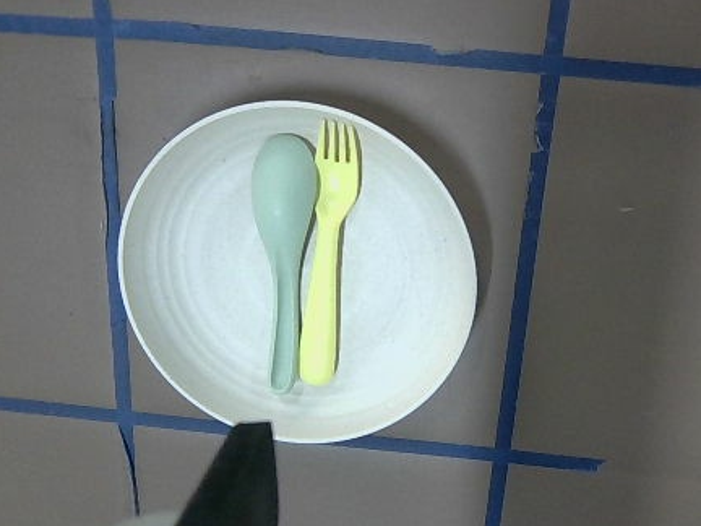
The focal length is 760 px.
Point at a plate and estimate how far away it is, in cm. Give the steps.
Position in the image: (205, 304)
Edge pixels: (124, 215), (472, 327)
Apparent span = sqrt((472 - 124)^2 + (327 - 215)^2) = 366 px
True span ≈ 19.9 cm
Depth = focal length * true span / apparent span = 760 * 19.9 / 366 = 41.3 cm
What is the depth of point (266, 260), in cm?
44.4
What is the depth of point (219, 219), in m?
0.435
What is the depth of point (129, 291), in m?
0.424
